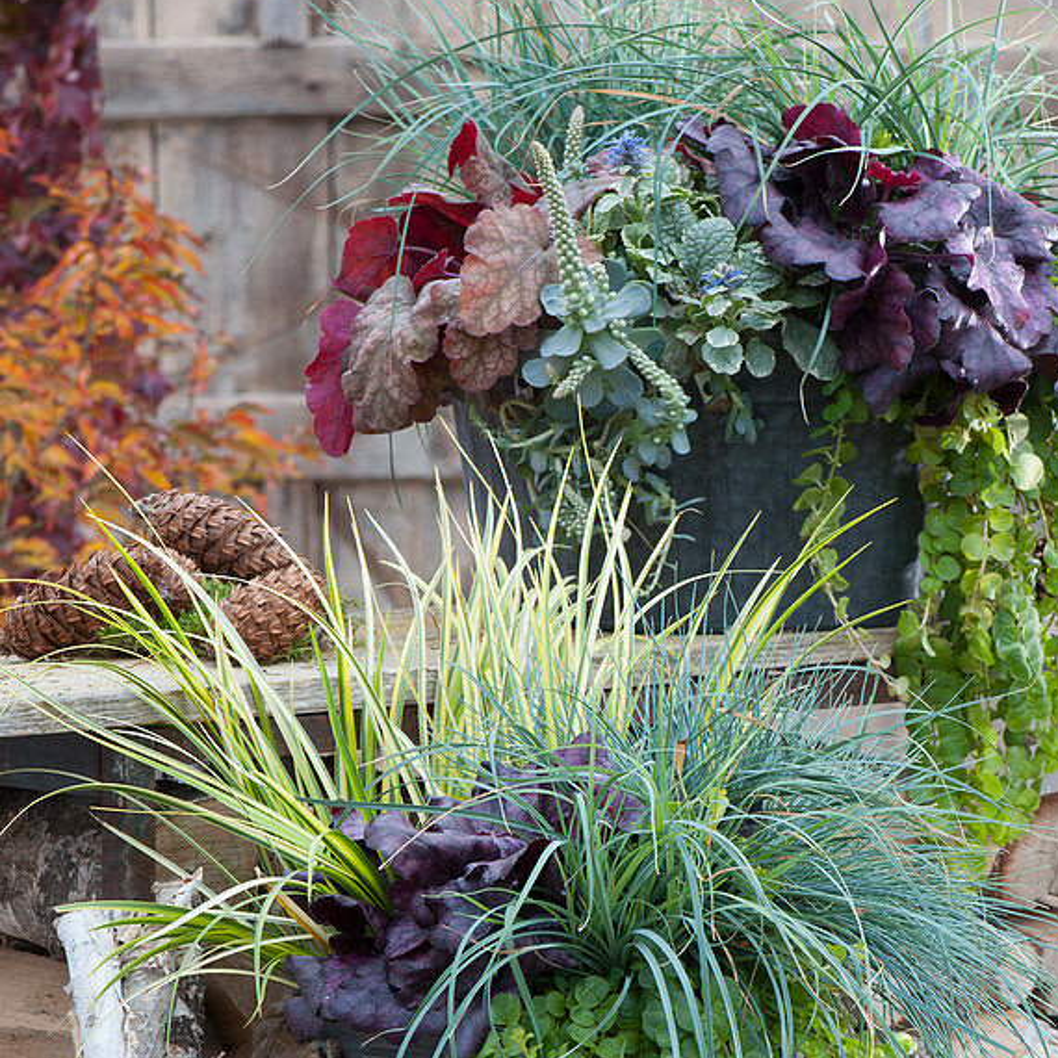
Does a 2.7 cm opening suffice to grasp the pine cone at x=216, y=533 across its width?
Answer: no
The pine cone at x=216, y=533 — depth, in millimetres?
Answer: 2432 mm
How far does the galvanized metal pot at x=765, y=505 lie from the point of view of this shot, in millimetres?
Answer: 2516 mm
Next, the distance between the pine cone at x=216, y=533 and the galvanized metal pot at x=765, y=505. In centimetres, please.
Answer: 42.8 cm
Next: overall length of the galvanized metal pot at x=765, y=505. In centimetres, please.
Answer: 36.1 cm
